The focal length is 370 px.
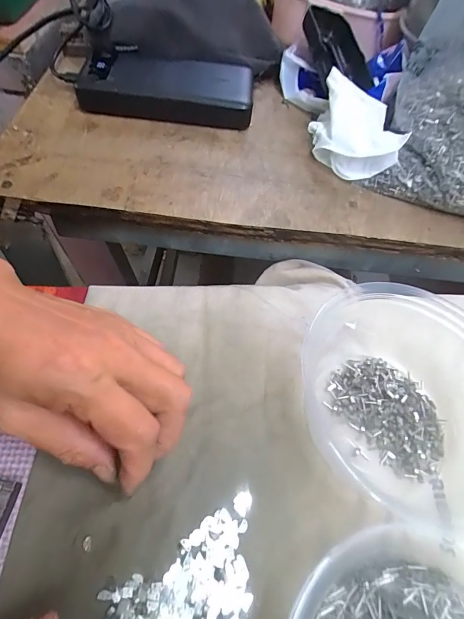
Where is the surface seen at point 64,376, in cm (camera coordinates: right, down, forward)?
(-6.7, 2.6, 14.5)

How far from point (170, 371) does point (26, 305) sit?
7.5 centimetres

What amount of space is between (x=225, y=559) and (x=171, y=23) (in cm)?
44.3

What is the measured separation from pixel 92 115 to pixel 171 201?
0.13 metres

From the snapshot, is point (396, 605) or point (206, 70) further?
point (206, 70)

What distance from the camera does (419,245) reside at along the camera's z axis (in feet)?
0.94

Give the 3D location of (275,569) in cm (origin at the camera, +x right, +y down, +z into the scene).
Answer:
(2.2, 13.0, 18.4)

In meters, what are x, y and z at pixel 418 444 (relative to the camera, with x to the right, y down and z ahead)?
(0.117, 0.084, 0.229)

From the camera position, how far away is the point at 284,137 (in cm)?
33.8

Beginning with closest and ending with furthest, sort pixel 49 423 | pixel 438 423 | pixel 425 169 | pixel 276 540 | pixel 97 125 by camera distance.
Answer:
pixel 49 423, pixel 276 540, pixel 438 423, pixel 425 169, pixel 97 125

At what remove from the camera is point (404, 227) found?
29.2cm

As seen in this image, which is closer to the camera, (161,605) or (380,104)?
(161,605)

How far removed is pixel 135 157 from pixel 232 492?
0.27 meters

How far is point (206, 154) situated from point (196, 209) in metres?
0.07

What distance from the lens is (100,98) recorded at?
0.32m

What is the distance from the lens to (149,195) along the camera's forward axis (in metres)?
0.28

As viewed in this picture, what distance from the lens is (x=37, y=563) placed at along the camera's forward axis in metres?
0.18

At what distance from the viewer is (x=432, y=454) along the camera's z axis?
227mm

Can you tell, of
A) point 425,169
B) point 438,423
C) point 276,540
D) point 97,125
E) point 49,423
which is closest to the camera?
point 49,423

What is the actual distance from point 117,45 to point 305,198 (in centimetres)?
23.6

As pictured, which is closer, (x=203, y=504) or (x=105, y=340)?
(x=105, y=340)

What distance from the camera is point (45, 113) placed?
1.092ft

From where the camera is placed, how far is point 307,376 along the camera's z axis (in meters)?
0.24
